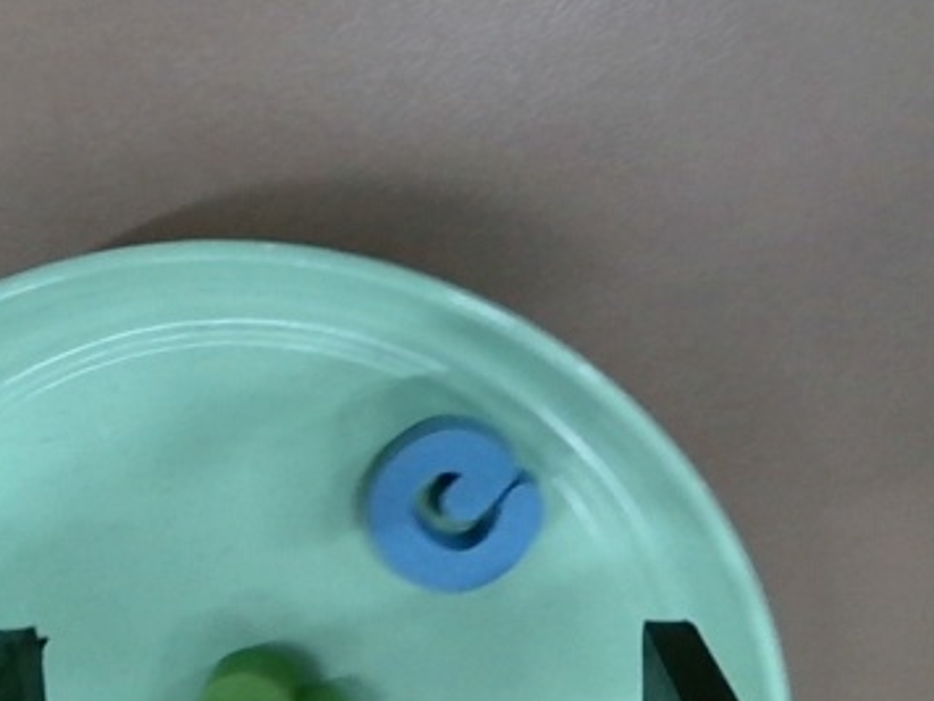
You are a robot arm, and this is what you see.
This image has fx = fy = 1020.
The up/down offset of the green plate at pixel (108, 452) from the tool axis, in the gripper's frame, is 0.023 meters up.
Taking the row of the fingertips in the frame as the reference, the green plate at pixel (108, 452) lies above it.
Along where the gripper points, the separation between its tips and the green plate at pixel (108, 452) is 0.029 meters.
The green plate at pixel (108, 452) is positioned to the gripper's left.
